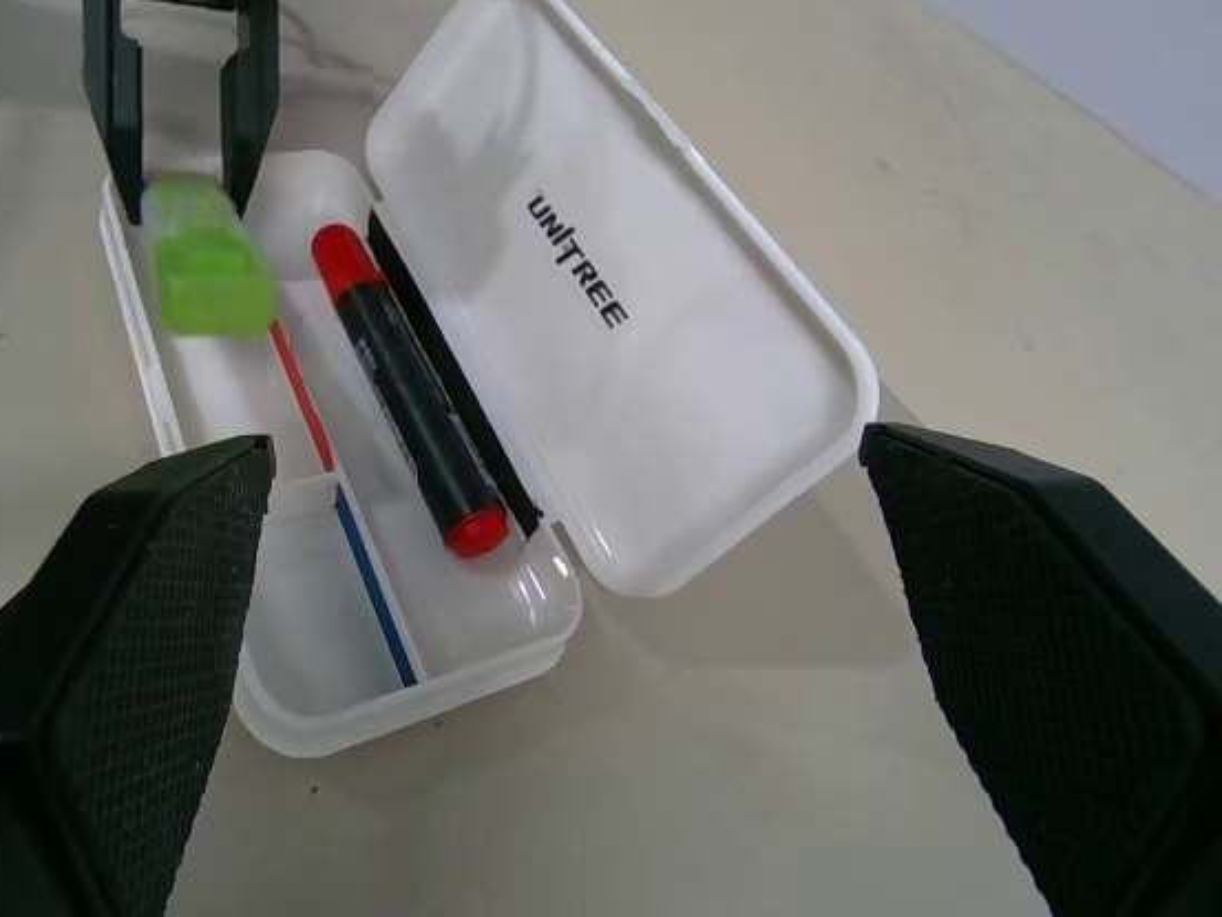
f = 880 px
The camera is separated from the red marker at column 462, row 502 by 22.8 cm.
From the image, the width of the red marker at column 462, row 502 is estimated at 1.7 cm.
